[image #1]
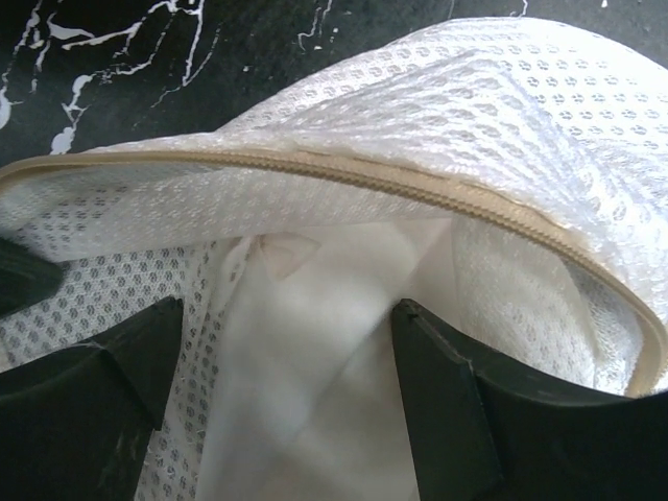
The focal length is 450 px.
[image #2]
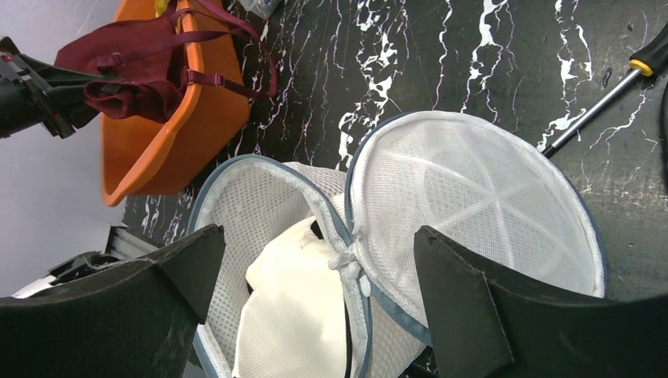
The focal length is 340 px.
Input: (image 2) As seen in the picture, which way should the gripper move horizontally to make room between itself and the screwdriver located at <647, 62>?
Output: left
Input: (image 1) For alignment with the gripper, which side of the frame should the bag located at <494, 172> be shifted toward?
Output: left
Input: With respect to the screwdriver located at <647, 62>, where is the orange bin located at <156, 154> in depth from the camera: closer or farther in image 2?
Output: farther
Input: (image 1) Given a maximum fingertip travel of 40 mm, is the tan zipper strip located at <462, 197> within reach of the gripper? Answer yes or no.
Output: no
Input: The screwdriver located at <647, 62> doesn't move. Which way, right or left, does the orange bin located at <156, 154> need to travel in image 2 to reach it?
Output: right
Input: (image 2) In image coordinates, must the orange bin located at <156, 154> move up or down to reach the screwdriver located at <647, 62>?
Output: up
